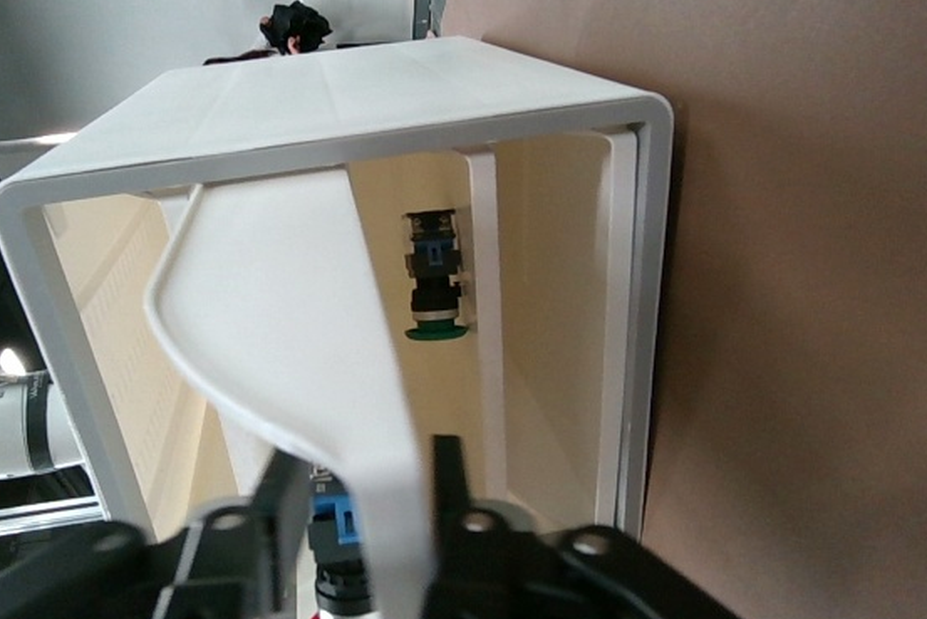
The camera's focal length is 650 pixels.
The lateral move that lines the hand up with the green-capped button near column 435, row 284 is 2.7 centimetres right.
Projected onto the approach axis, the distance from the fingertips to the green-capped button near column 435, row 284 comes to 23.4 centimetres.
